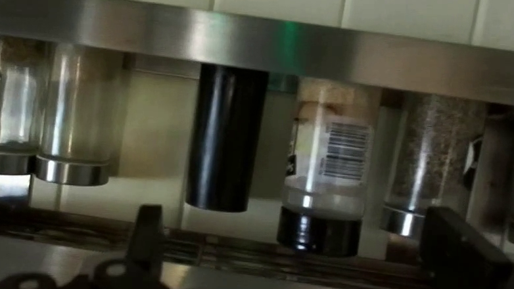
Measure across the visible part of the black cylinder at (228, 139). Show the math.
True size ≈ 3.9 cm
Endpoints: (191, 134), (257, 144)
Size in pixels = √((257 - 191)² + (144 - 134)²) = 67 px
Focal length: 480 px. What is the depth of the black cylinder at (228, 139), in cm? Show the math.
Distance from the camera = focal length · true size / size in pixels = 480 · 3.9 / 67 = 27.9 cm
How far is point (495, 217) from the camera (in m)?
0.318
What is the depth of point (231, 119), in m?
0.271
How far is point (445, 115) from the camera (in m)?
0.258
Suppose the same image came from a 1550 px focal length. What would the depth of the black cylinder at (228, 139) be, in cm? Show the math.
Distance from the camera = focal length · true size / size in pixels = 1550 · 3.9 / 67 = 90.2 cm
